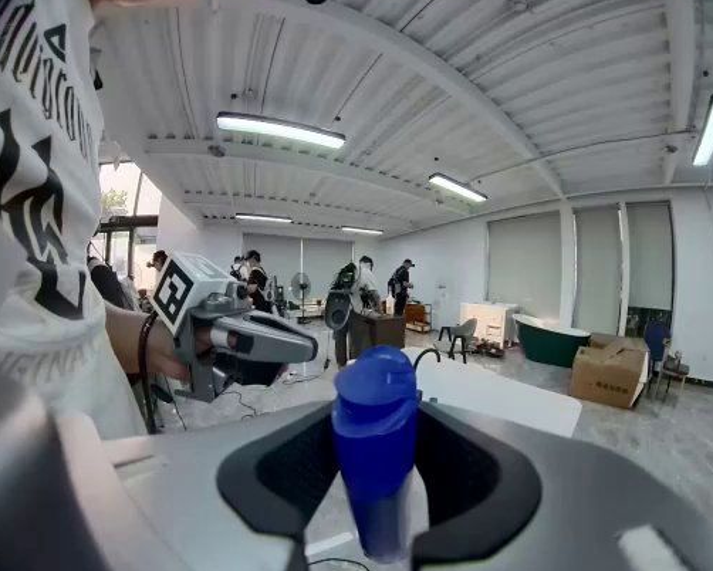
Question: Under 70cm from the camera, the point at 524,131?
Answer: no

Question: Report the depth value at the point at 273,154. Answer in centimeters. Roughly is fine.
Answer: approximately 256cm

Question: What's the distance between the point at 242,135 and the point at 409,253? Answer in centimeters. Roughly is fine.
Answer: approximately 507cm

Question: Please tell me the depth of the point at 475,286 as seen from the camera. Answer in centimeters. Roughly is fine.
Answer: approximately 442cm

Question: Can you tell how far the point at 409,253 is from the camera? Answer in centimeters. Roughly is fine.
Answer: approximately 621cm

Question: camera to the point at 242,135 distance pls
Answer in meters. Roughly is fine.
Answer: approximately 2.24m

